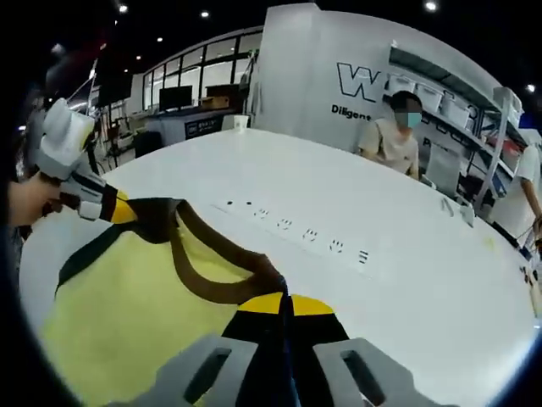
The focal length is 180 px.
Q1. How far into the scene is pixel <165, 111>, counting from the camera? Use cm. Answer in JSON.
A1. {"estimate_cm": 194.4}

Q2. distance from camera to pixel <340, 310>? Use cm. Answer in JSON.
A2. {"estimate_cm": 16.4}

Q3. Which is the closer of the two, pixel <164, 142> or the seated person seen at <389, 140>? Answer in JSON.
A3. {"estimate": "seated person seen at <389, 140>"}

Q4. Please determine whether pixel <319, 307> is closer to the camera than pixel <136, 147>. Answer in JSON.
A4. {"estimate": true}

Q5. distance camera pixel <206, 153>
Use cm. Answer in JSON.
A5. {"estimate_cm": 50.5}

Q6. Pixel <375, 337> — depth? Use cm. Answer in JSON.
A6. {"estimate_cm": 13.4}

